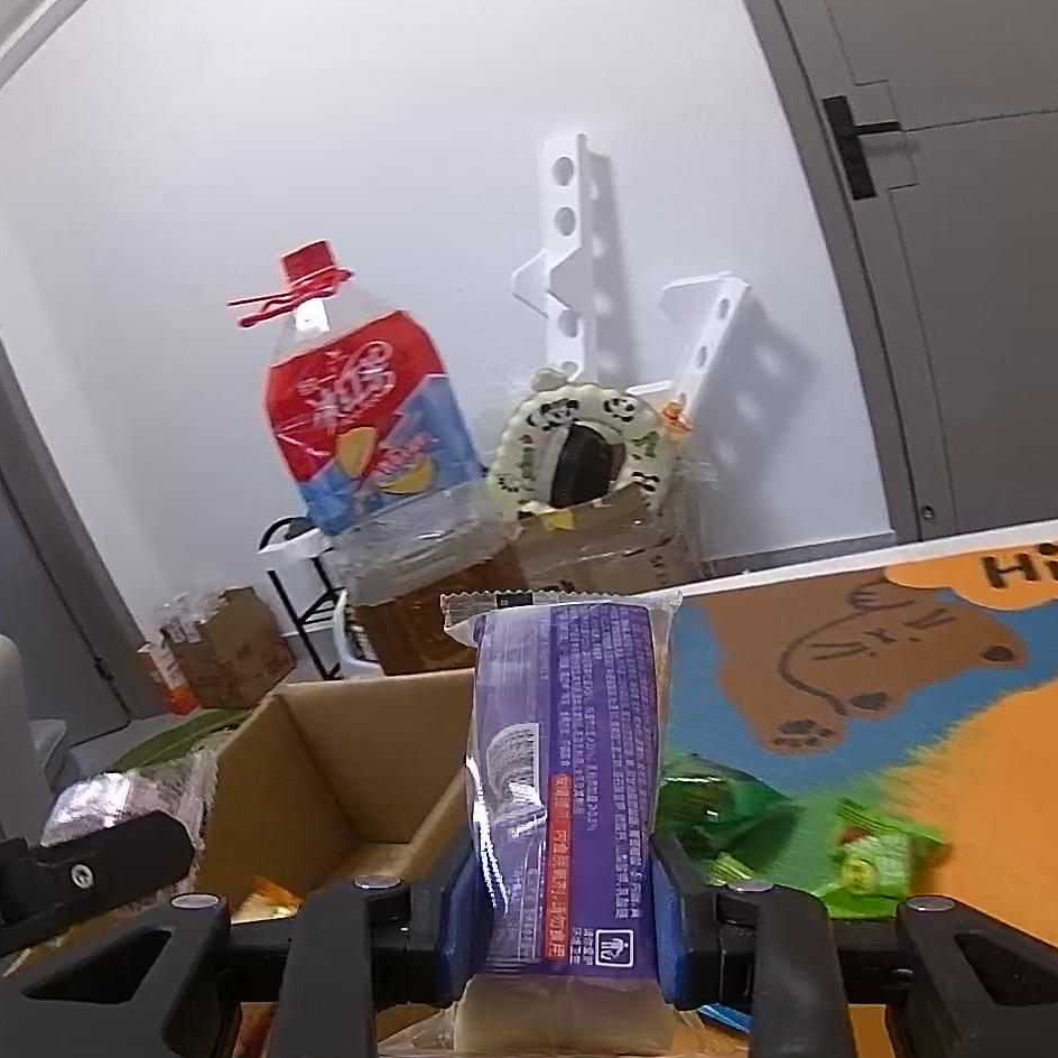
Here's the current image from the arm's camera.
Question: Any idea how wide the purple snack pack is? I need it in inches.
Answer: around 1.2 in

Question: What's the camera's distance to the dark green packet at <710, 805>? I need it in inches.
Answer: around 12.6 in

